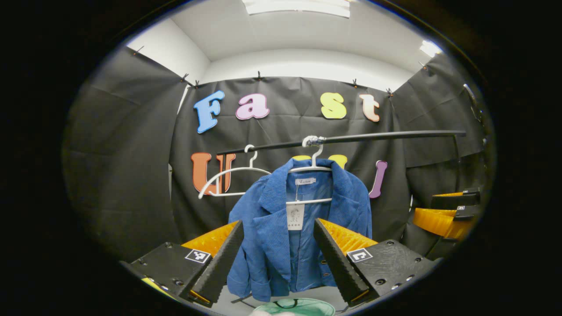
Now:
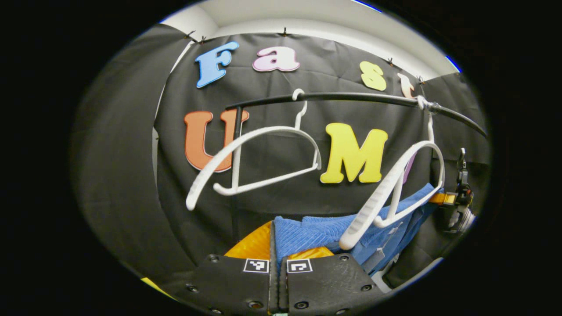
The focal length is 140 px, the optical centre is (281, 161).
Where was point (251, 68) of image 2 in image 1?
[235, 117]
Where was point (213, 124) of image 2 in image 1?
[211, 162]
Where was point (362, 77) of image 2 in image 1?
[322, 110]
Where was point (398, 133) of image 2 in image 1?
[359, 154]
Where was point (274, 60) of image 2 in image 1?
[250, 109]
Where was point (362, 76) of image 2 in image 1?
[322, 109]
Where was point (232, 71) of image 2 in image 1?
[221, 120]
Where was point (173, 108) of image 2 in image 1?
[181, 148]
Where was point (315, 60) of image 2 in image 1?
[282, 103]
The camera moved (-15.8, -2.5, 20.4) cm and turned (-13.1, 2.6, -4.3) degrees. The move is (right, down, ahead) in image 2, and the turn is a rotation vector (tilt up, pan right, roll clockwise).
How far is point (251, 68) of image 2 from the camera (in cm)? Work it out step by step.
In image 1: (235, 117)
Lens distortion: too large to triangulate
Depth: about 48.7 cm
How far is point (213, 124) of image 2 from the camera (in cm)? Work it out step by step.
In image 1: (211, 162)
Lens distortion: too large to triangulate
Depth: about 51.6 cm
